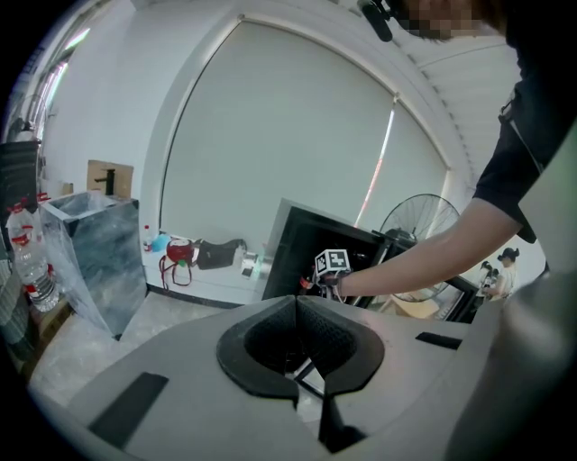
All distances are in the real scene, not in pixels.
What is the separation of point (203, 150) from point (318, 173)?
3.020ft

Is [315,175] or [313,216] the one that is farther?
[315,175]

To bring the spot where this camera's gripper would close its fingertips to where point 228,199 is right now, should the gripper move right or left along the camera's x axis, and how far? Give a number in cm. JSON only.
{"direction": "left", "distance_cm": 51.0}

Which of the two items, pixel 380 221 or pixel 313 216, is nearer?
pixel 313 216

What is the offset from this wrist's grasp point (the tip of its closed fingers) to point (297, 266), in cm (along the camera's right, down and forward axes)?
(2.1, 16.5, 66.7)

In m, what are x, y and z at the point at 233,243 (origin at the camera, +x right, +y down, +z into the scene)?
(-0.482, 0.115, 1.060)

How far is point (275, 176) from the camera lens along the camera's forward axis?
101.6cm

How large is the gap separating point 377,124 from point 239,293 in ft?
6.59

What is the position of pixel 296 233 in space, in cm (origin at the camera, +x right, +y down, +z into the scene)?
(0.9, 1.2, 37.9)

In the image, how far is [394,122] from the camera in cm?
102.7

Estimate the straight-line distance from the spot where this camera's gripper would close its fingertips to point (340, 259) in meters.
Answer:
0.29

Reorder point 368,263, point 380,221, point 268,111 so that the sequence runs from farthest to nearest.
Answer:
point 380,221 > point 268,111 > point 368,263

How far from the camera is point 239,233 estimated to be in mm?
1105

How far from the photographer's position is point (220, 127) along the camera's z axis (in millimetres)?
793

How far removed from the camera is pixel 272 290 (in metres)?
0.43

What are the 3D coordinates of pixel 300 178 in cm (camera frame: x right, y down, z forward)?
(6.2, -41.1, 106.1)

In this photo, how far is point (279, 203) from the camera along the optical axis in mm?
1097

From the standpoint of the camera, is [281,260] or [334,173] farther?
[334,173]

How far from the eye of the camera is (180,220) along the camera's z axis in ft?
3.10

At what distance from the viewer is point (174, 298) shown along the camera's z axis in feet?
2.93

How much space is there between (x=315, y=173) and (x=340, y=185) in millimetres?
262

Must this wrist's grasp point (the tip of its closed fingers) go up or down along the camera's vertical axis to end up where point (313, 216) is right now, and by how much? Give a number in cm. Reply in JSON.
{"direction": "up", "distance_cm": 9.0}

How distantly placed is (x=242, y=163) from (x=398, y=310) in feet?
6.75

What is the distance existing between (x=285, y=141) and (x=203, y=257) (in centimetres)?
107.3

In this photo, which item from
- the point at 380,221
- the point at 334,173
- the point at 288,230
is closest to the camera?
the point at 288,230

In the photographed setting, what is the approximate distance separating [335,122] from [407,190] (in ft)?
3.89

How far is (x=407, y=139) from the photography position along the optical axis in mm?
1123
